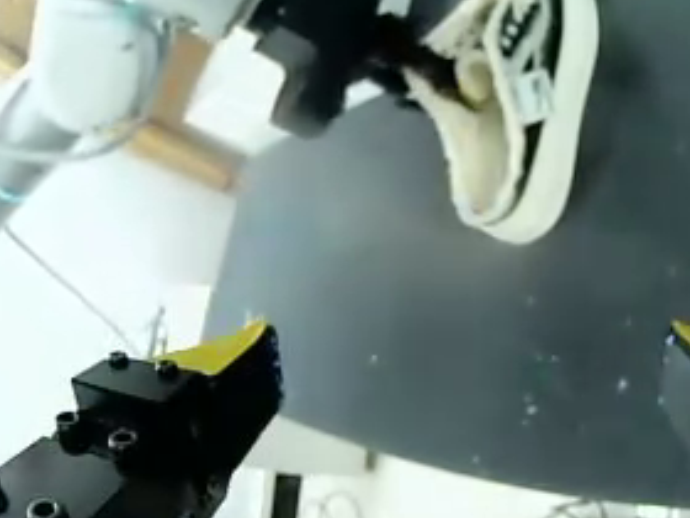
Input: Please determine whether the spot at pixel x=240, y=376 is closer to the camera than the spot at pixel x=215, y=104. True or false?
Output: True.
Input: farther from camera: the spot at pixel x=671, y=16 or the spot at pixel x=200, y=245?
Output: spot at pixel x=200, y=245
Input: How much distance lies between the spot at pixel x=341, y=388 and the spot at pixel x=671, y=16, point to point, in cm? A rough figure will do. Leave out the unit.
Output: 44
Input: Calculate the distance from the spot at pixel x=422, y=435 to the spot at pixel x=200, y=245. In cm, please. A rough figure will do. Leave out the unit.
Output: 139
Input: Compute the norm of the vector from the spot at pixel x=240, y=376 to the spot at pixel x=651, y=319. In cm, please. A rough figure will do. Leave out the unit.
Output: 26
Input: Please report the distance between the lens and the spot at pixel x=422, y=435. In cm, please. A rough figure will do. Leave out the unit.
Output: 40
Input: Is the spot at pixel x=341, y=388 nearer the camera than the spot at pixel x=651, y=319 is? True or false?
Output: False.
